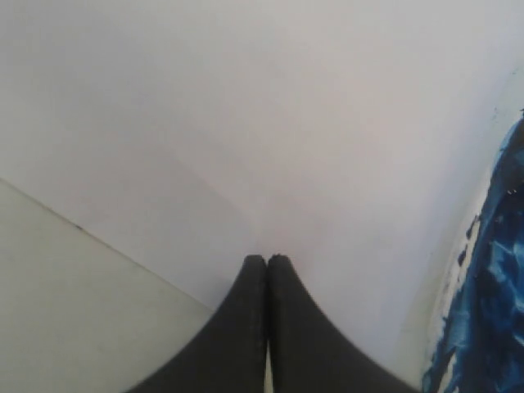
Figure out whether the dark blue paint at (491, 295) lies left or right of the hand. Right.
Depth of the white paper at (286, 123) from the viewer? Approximately 14.2 cm.
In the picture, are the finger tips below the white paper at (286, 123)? Yes.
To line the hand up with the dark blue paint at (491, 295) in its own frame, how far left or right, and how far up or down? Right: 9.0 cm, down: 2.9 cm.
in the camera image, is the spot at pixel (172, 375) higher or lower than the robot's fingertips Lower.
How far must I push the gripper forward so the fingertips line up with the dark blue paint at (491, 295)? Approximately 3.5 cm.
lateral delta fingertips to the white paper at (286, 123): Right: 0.8 cm.
